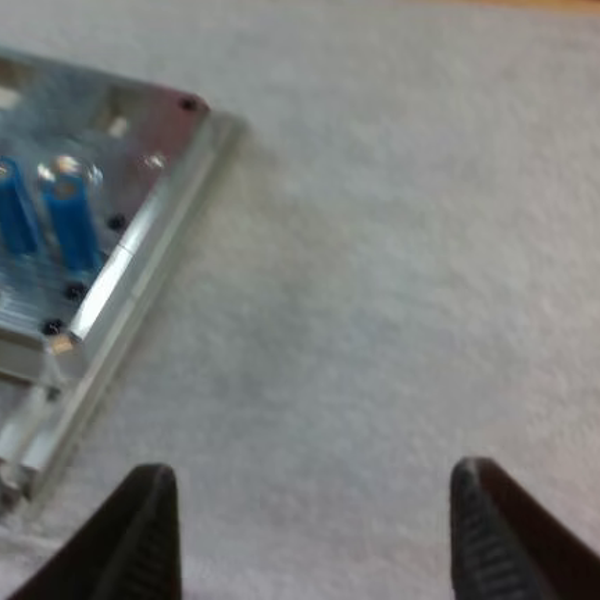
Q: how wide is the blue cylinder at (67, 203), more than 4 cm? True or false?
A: False
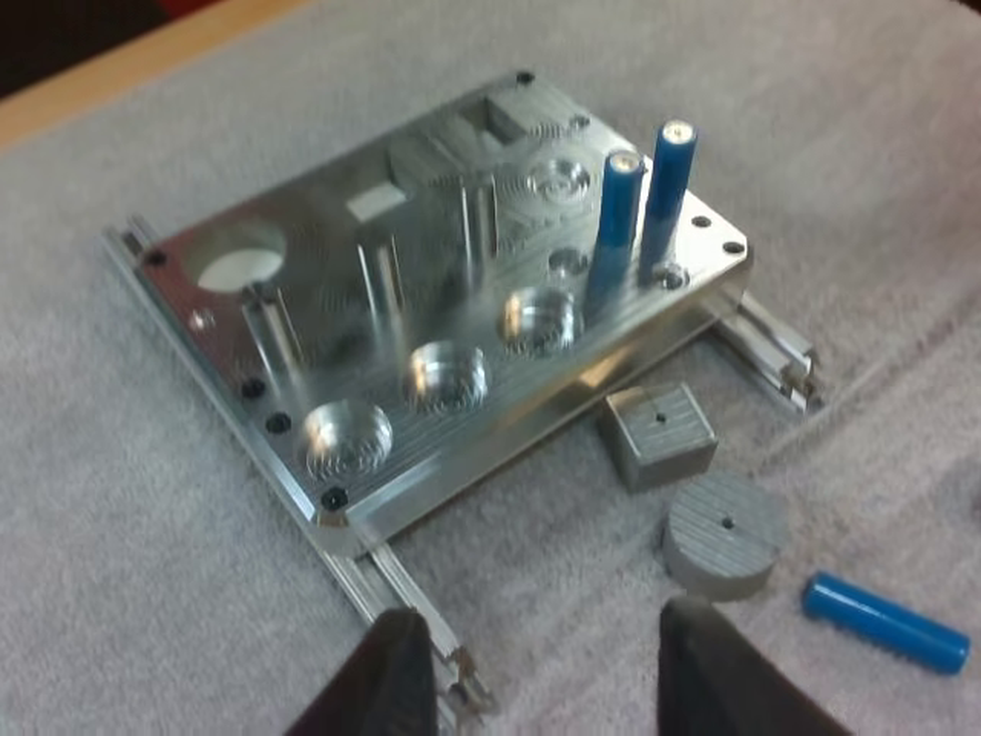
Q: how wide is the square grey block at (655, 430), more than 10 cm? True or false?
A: False
